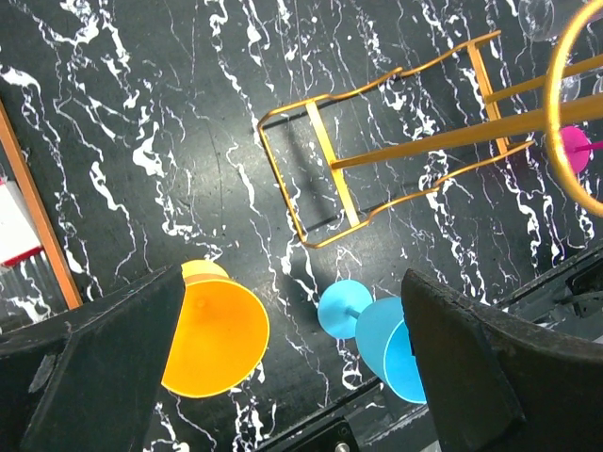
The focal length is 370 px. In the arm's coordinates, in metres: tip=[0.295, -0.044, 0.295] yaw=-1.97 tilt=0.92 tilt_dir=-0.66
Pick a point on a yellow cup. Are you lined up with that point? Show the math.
Yellow cup: at (222, 330)
Spot straight below the gripper: (214, 246)
Offset right in the image ≈ -0.002 m
Offset up in the image ≈ -0.069 m
Image right, in the arm's axes = (cos(yaw), sin(yaw)) = (cos(-1.97), sin(-1.97)) = (-0.389, -0.921)
Image up, in the arm's axes = (-sin(yaw), cos(yaw)) = (0.921, -0.389)
Move = offset right × image right + offset up × image up = -0.002 × (-0.389, -0.921) + (-0.069) × (0.921, -0.389) = (-0.063, 0.029) m
Goal = tip + move = (0.295, -0.044) + (-0.063, 0.029) = (0.232, -0.015) m
Distance to move = √((-0.063)² + 0.029²) = 0.069 m
Lined up (within 0.02 m)? 0.069 ≥ 0.02, so no
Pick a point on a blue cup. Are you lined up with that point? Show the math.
Blue cup: at (382, 331)
Spot straight below the gripper: (214, 246)
Offset right in the image ≈ 0.119 m
Offset up in the image ≈ -0.065 m
Image right, in the arm's axes = (cos(yaw), sin(yaw)) = (cos(-1.97), sin(-1.97)) = (-0.389, -0.921)
Image up, in the arm's axes = (-sin(yaw), cos(yaw)) = (0.921, -0.389)
Move = offset right × image right + offset up × image up = 0.119 × (-0.389, -0.921) + (-0.065) × (0.921, -0.389) = (-0.106, -0.084) m
Goal = tip + move = (0.295, -0.044) + (-0.106, -0.084) = (0.189, -0.128) m
Distance to move = √((-0.106)² + (-0.084)²) = 0.135 m
Lined up (within 0.02 m)? 0.135 ≥ 0.02, so no
